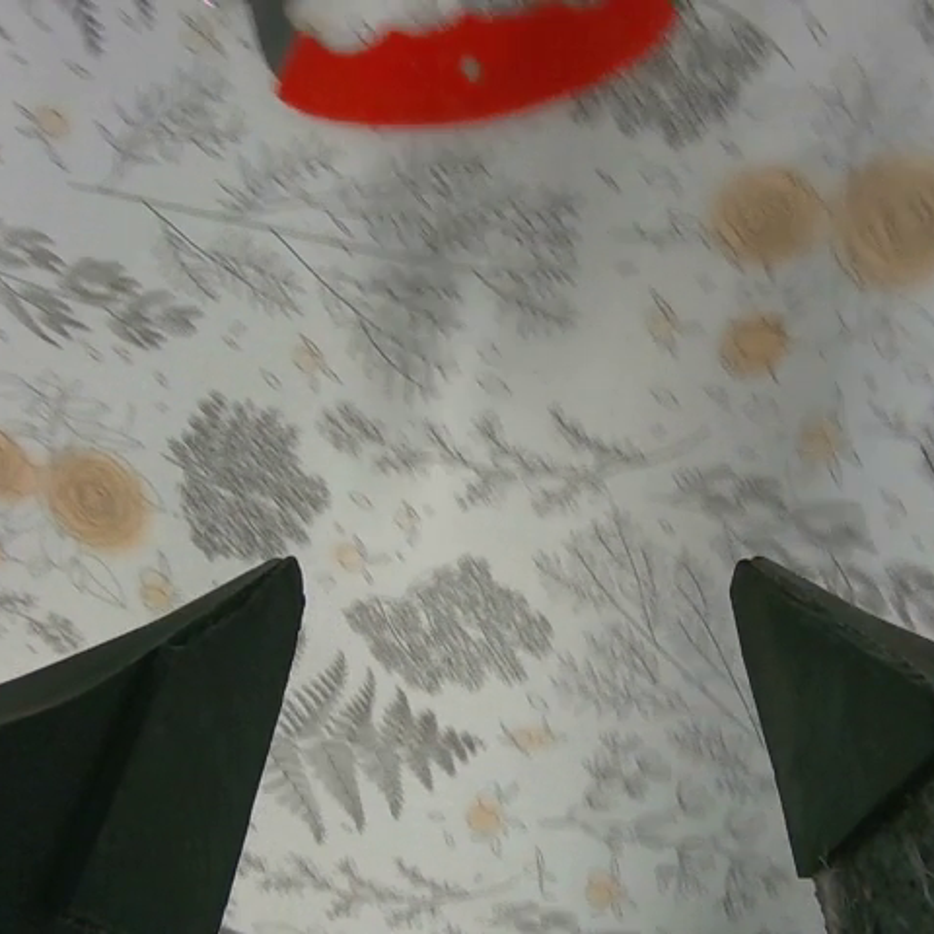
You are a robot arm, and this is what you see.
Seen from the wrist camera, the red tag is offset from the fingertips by 0.005 m to the left.
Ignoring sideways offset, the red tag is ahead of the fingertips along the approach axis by 0.151 m.
